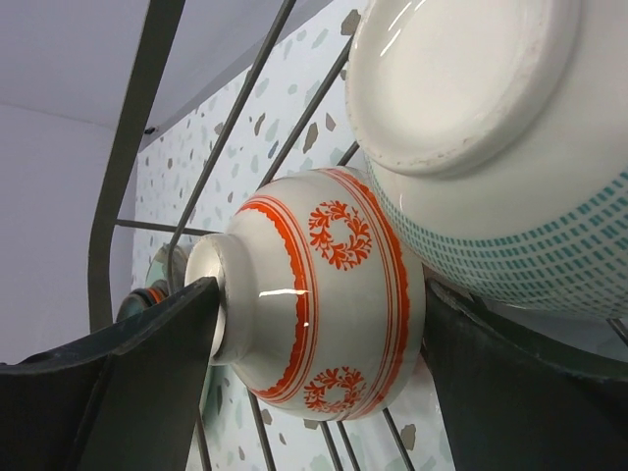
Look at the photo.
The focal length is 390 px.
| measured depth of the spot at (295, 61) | 26.6 cm |
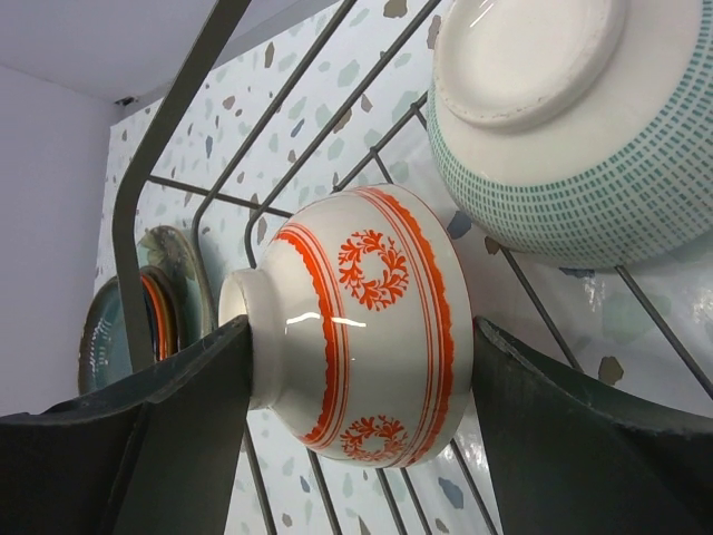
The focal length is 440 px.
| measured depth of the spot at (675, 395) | 14.9 cm |
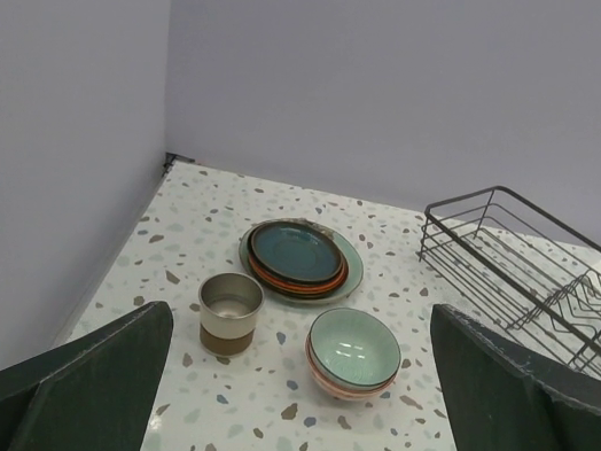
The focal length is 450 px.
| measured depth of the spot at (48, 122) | 48.6 cm |
